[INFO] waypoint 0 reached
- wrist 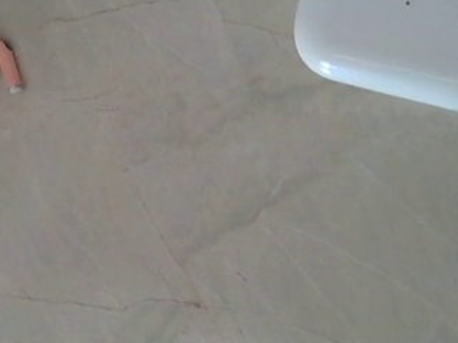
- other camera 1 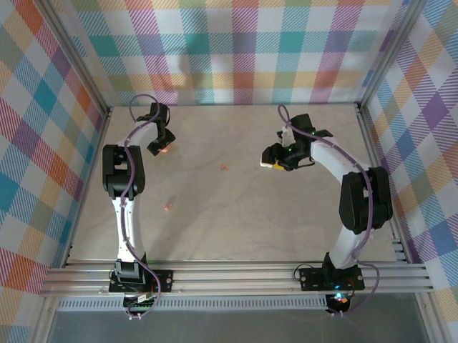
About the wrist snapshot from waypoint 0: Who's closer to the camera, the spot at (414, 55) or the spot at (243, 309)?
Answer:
spot at (414, 55)
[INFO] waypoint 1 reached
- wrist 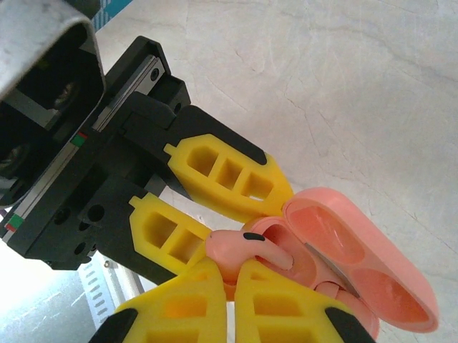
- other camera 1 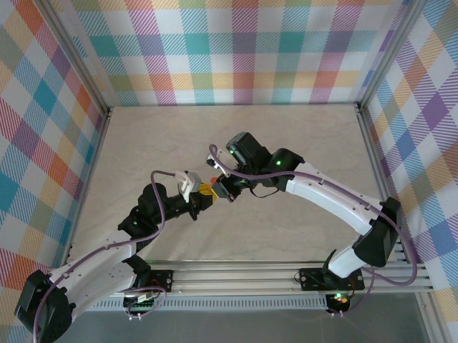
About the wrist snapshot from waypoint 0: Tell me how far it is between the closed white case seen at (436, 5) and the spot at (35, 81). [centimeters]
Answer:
15.9
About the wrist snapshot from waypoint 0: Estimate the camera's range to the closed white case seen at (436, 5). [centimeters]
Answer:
13.9
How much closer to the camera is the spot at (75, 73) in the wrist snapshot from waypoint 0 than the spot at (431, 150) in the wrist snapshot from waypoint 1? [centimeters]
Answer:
6.4
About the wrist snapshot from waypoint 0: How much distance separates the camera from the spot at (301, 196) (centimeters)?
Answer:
18.5
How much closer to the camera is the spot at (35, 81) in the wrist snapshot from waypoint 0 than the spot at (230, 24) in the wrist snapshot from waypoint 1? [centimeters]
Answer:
17.7
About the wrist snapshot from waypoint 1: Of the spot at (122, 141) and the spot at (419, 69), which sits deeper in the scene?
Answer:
spot at (419, 69)
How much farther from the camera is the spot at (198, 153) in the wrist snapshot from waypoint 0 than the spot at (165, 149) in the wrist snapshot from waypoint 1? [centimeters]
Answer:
9.8
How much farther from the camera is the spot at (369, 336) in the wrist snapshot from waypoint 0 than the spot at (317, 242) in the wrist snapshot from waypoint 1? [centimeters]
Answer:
8.5
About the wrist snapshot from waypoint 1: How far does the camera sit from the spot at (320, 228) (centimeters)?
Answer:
9.5
